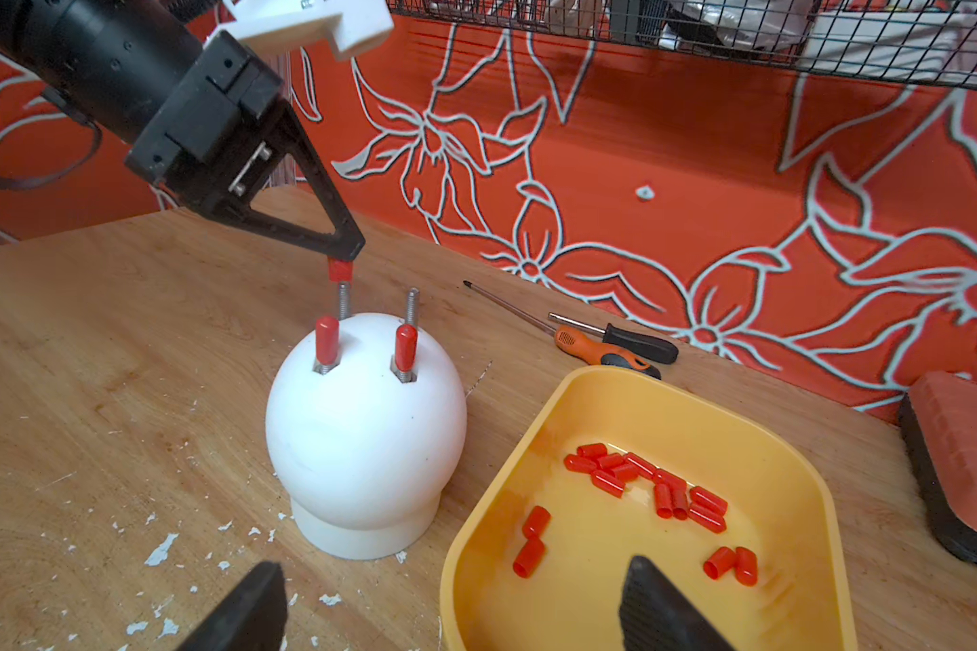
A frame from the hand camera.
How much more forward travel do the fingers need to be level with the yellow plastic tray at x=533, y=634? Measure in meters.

0.089

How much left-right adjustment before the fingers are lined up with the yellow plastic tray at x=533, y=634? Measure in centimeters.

right 4.2

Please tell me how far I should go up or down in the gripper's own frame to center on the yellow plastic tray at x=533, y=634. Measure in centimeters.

down 16.4

